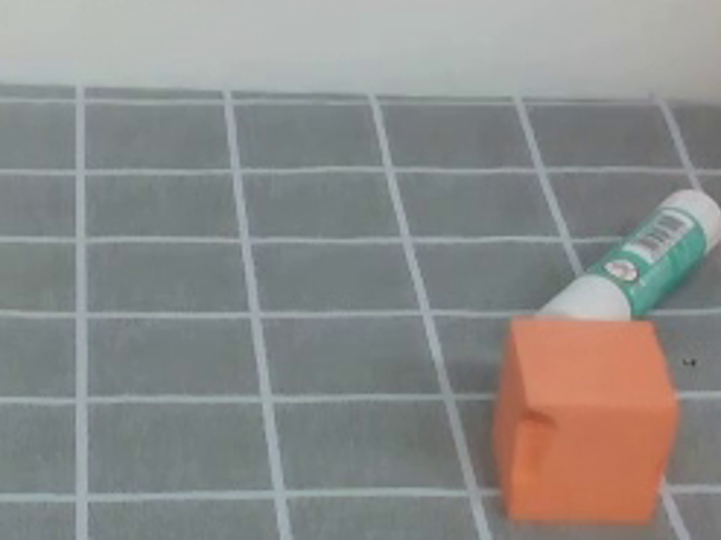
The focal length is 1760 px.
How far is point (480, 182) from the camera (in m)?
0.57
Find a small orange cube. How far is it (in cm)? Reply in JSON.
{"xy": [588, 413], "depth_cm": 42.1}
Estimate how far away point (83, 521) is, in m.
0.43
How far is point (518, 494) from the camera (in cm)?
43.7
